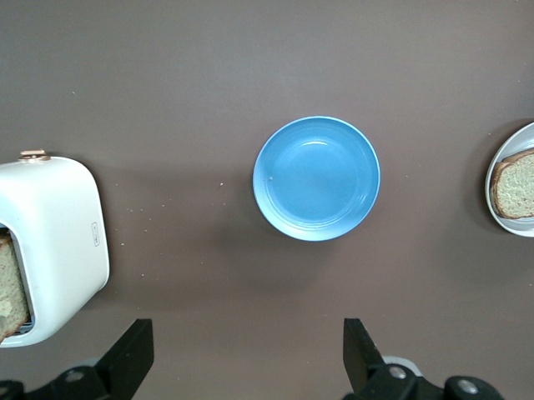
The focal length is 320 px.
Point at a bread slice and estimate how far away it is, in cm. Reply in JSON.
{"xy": [512, 177], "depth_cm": 51.1}
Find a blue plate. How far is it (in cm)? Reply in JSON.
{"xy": [315, 179], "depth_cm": 51.9}
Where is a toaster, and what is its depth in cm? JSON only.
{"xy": [51, 208], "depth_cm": 39.4}
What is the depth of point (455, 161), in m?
0.526
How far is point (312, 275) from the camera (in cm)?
57.1
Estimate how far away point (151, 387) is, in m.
0.620
